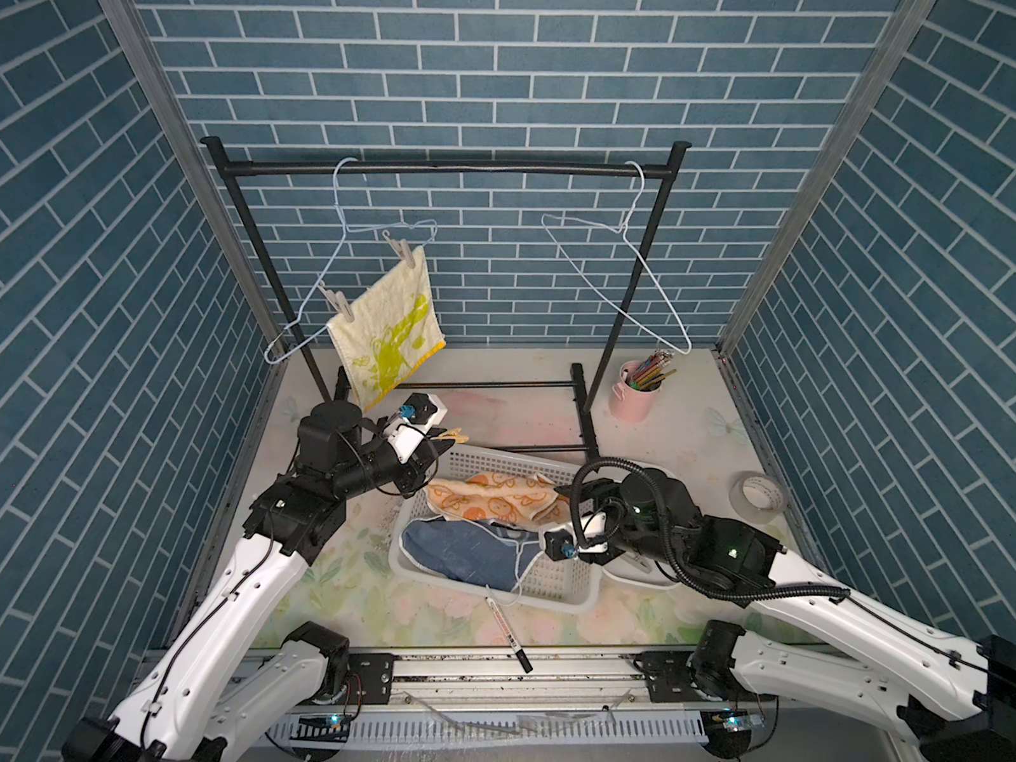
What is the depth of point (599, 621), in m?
0.815
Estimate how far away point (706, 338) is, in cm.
126.7
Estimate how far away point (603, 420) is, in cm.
110.7
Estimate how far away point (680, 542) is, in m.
0.526
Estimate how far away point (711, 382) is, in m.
1.187
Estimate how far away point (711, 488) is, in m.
0.982
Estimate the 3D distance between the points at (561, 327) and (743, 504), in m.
0.584
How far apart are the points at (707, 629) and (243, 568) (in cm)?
64.0
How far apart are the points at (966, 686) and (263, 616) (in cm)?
64.7
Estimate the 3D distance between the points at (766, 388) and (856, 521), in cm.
36.0
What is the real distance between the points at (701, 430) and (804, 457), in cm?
20.3
